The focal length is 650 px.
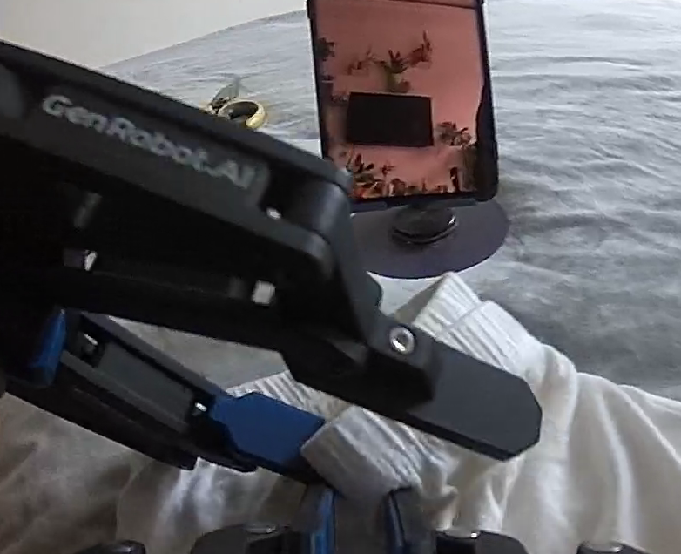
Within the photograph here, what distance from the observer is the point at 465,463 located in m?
0.169

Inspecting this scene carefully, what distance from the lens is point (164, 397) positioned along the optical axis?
16.7 centimetres

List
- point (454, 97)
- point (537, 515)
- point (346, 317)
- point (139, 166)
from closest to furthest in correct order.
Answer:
point (139, 166) < point (346, 317) < point (537, 515) < point (454, 97)

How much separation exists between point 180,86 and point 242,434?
2.181 feet

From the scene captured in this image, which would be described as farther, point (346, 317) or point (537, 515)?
point (537, 515)

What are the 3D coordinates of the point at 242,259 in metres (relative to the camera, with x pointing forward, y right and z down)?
(0.094, -0.014, -0.003)

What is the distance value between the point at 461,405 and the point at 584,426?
6.9cm

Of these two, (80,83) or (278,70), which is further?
(278,70)

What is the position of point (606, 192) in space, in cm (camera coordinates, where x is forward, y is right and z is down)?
(33.3, 14.5, -4.9)

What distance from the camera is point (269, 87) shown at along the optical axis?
659mm

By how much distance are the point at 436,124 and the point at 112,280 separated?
0.656ft

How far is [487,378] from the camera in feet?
0.447

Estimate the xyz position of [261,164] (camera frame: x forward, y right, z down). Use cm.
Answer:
(9.3, -1.1, -1.7)

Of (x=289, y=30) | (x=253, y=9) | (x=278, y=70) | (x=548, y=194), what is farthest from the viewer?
(x=253, y=9)

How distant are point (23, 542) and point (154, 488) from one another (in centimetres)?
5.7

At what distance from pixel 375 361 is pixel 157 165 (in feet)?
0.176

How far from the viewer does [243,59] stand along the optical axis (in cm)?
80.8

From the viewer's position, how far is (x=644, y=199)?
1.040 ft

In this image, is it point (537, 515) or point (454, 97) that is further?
point (454, 97)

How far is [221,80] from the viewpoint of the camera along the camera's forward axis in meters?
0.736

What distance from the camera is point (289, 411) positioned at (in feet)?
0.565

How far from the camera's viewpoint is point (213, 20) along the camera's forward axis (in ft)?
4.945

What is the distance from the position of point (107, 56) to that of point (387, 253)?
1311mm
